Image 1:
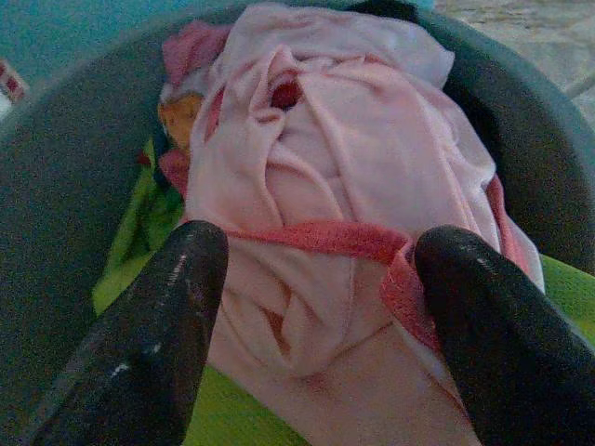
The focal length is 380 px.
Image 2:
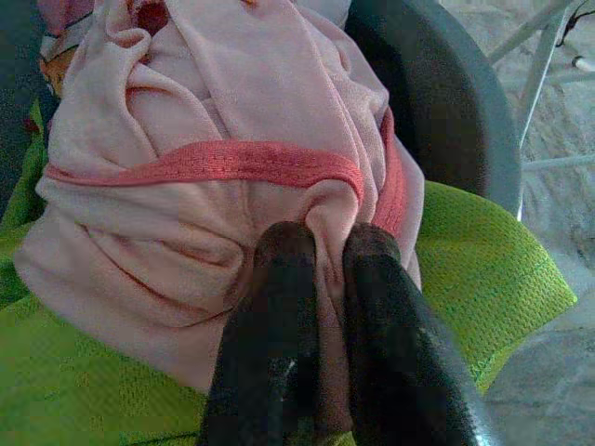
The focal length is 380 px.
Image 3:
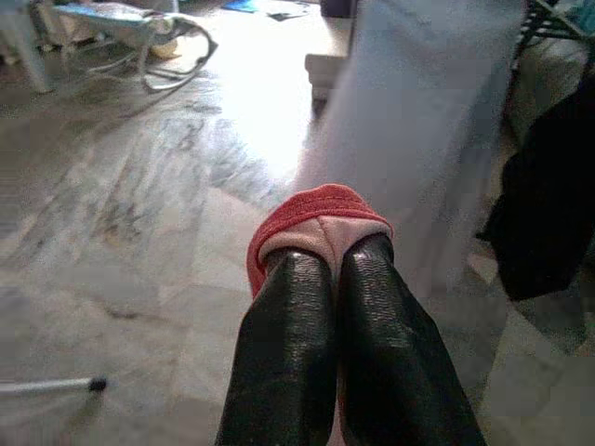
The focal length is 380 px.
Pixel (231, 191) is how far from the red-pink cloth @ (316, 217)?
Just about 107.4 cm.
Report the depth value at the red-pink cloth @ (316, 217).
Estimated at 8.3 cm.
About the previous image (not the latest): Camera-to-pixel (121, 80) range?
I'd say 11.8 cm.
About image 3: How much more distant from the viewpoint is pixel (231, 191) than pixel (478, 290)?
Approximately 20.2 cm.
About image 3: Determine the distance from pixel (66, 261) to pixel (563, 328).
~120.7 cm
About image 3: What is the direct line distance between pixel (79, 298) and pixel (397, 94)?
Straight line: 83.7 cm.
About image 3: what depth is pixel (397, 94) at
Approximately 35.0 cm.
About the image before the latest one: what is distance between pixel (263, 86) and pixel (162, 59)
About 4.0 cm apart.
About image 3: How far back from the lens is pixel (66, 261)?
Approximately 92.3 cm.
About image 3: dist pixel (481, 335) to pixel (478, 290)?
Close to 12.2 cm.
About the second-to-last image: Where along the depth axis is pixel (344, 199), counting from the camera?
It's roughly 9.4 cm from the lens.
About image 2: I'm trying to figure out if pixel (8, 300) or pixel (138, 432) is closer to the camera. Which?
I'd say pixel (138, 432).
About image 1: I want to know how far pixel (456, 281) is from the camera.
I'd estimate 7.9 cm.
